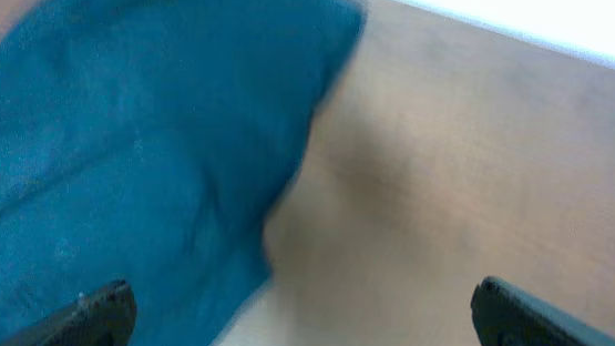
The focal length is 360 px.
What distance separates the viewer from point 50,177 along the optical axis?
274 millimetres

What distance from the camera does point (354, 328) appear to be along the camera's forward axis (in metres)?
0.307

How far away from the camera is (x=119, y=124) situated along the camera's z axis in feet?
0.945

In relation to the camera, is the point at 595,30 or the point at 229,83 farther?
the point at 595,30

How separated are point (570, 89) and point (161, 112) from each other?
19.60 inches

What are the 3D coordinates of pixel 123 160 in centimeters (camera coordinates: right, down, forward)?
(-14.6, -1.0, 28.3)

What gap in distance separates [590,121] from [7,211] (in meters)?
0.611

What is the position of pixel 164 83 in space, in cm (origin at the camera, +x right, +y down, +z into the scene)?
(-12.1, -7.6, 30.3)

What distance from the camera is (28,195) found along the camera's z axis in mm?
270

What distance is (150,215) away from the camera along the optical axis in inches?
11.06

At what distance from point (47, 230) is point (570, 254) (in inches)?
18.54

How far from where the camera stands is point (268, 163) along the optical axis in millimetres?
323

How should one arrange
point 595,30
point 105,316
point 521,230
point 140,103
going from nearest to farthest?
point 105,316, point 140,103, point 521,230, point 595,30

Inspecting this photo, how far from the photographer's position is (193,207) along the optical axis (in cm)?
29.0

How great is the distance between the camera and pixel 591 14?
462 mm

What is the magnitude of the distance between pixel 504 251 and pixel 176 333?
12.15 inches

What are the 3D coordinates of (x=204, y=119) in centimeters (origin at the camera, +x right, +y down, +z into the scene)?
(-8.6, -4.5, 30.1)

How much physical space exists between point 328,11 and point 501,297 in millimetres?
405

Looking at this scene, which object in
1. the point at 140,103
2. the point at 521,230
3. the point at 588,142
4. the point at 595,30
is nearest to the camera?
the point at 140,103

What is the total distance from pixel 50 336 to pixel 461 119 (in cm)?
43.7

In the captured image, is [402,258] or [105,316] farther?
[402,258]

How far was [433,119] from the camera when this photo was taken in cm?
42.1
